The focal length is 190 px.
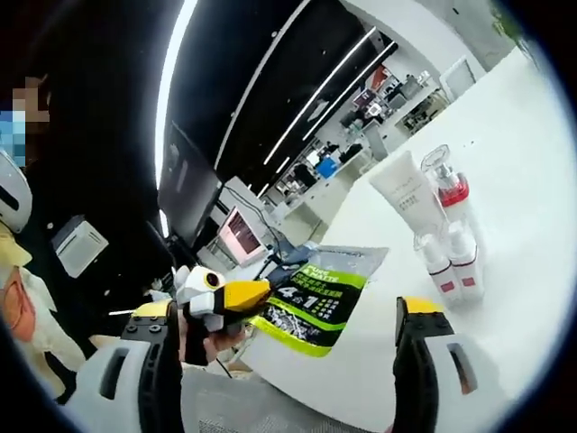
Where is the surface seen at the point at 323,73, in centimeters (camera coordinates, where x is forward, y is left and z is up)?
(351.2, -88.0, 339.9)

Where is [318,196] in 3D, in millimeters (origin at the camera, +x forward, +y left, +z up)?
(3016, -524, 337)

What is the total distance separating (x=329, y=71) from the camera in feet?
11.74

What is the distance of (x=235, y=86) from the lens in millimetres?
2345

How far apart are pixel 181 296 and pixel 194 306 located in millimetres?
64

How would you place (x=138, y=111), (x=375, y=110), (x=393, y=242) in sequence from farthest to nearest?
(x=375, y=110), (x=138, y=111), (x=393, y=242)

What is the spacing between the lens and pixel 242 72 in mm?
2171

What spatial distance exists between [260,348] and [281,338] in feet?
1.47

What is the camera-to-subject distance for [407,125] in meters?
2.96

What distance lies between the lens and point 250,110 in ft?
10.52

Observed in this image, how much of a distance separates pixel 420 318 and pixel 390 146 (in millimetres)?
2326

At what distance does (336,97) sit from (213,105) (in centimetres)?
397.3

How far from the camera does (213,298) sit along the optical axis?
178 millimetres

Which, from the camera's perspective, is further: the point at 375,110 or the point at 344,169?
the point at 375,110

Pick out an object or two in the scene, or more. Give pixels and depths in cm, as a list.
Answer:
- green-and-black pouch (315, 302): 13.6 cm
- white tube (406, 194): 17.9 cm
- perfume bottle (447, 185): 13.6 cm

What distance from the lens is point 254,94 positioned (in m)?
2.87

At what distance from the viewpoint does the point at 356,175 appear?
9.039 ft

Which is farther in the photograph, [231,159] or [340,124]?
[340,124]
